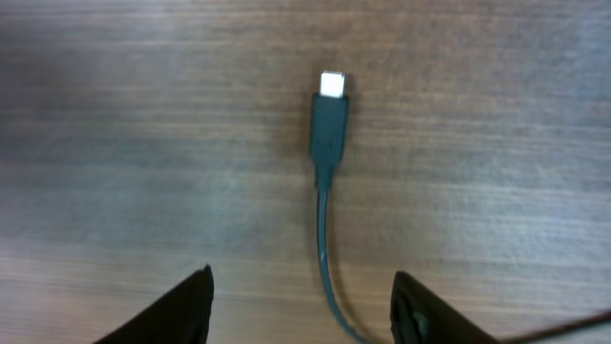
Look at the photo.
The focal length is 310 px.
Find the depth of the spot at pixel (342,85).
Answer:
~0.102 m
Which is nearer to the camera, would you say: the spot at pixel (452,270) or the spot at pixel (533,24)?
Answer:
the spot at pixel (533,24)
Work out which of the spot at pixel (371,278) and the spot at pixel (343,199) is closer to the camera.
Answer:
the spot at pixel (343,199)
